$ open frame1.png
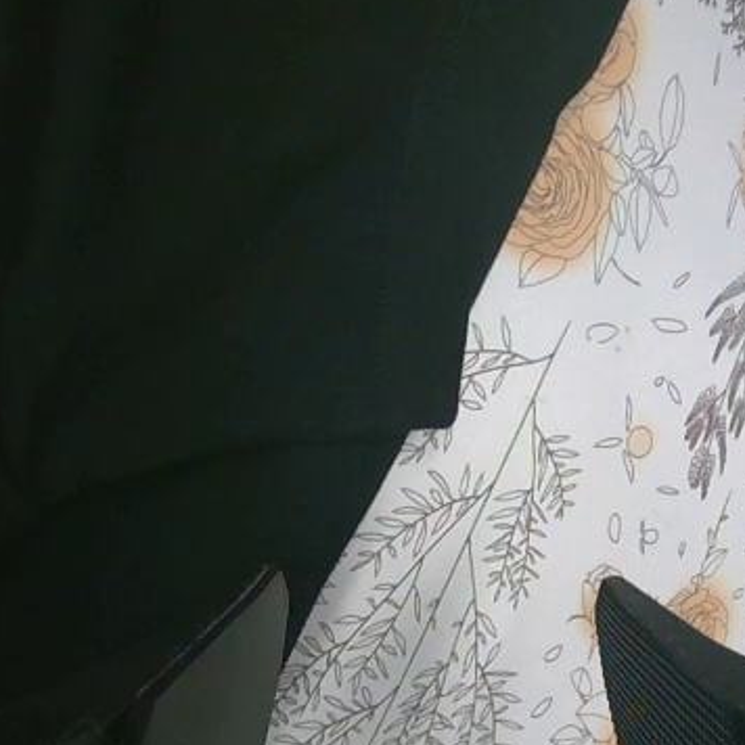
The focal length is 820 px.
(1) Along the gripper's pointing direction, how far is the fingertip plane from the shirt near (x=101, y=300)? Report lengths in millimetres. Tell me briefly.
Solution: Roughly 38 mm ahead of the tips.
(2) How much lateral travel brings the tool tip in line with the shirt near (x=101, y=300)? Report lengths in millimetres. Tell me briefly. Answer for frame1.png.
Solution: Around 60 mm to the left.
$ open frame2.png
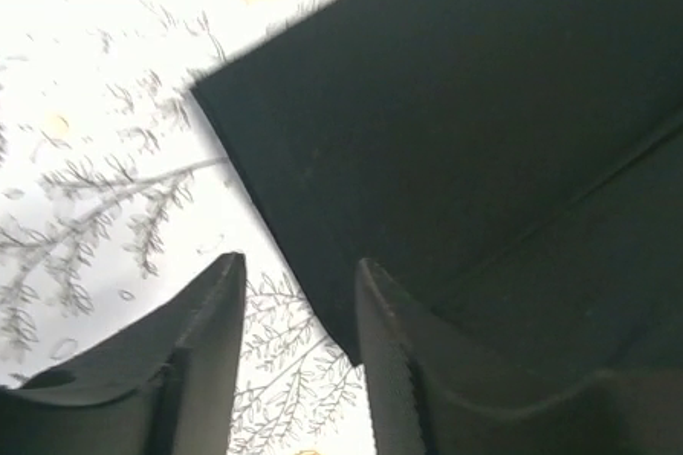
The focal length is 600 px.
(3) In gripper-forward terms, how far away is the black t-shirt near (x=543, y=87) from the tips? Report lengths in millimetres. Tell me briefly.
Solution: 109 mm along the approach axis.
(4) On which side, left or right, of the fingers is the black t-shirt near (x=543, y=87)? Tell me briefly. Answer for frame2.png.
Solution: Right, I think.
